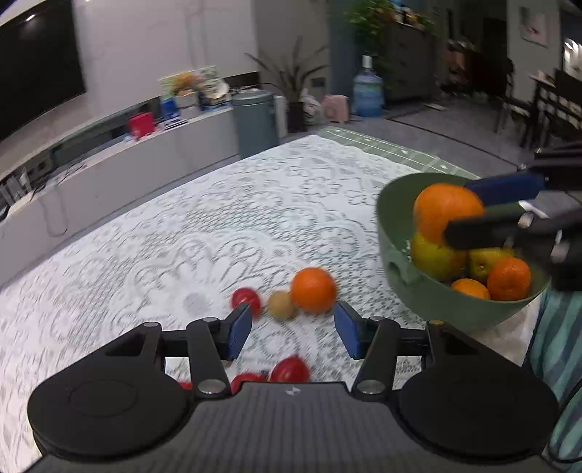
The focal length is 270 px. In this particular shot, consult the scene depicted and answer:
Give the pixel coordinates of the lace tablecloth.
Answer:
[218, 226]

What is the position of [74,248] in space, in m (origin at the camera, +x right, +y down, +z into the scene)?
(-0.389, 0.010, 0.371)

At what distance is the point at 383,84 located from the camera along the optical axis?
2.193 m

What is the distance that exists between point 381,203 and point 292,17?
2.166m

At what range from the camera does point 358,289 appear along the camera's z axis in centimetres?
27.2

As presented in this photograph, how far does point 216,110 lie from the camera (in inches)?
58.05

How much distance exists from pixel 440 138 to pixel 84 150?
2477 millimetres

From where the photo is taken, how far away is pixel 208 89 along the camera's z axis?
4.852ft

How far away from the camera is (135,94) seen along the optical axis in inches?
49.16

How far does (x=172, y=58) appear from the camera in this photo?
4.178 feet

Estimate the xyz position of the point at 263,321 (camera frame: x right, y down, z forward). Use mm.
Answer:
(-27, 75, 253)

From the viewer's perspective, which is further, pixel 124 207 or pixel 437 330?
pixel 124 207

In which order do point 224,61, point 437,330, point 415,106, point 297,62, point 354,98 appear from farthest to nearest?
point 415,106 > point 354,98 > point 297,62 > point 224,61 > point 437,330

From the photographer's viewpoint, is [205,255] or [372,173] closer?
[205,255]

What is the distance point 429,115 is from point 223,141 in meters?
2.101

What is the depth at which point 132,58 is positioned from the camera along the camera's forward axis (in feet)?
3.610

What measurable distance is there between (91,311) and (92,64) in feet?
5.083

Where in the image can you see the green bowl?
(404, 291)

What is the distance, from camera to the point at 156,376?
59 millimetres
